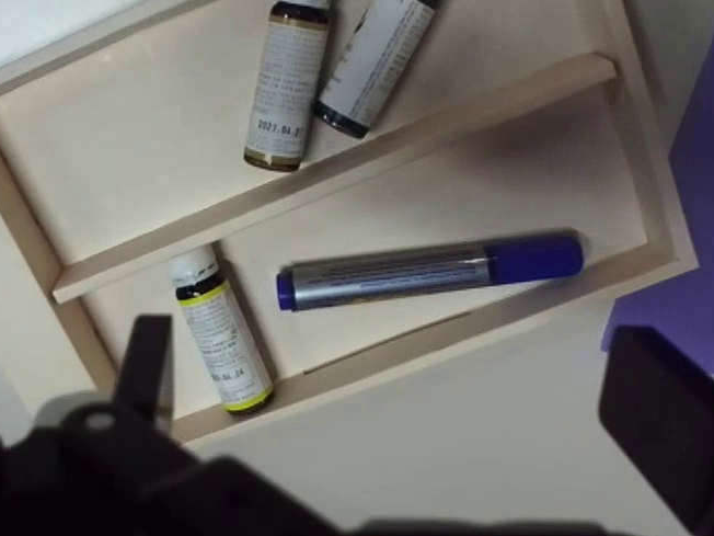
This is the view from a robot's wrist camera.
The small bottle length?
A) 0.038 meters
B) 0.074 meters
B)
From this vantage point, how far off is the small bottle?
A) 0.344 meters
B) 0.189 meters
A)
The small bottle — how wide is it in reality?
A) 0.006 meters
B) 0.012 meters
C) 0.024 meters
C)
